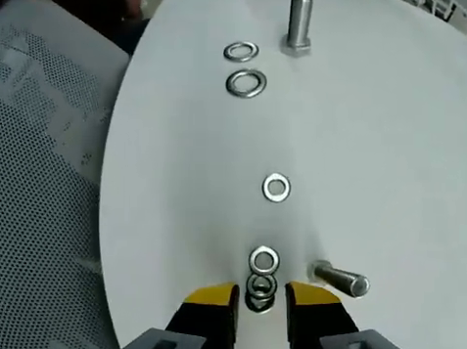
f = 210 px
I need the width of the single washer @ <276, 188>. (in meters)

0.018 meters

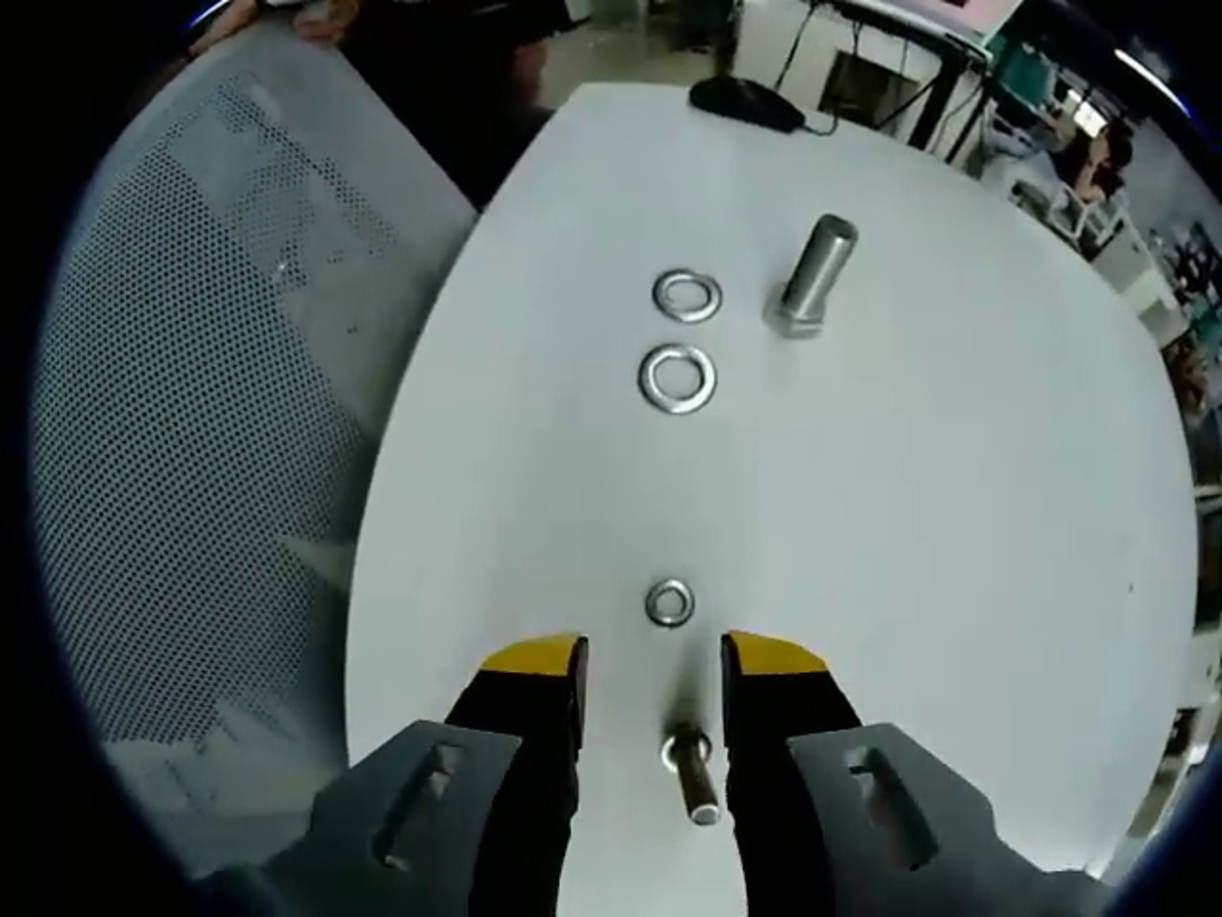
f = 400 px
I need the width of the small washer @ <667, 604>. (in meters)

0.020 meters

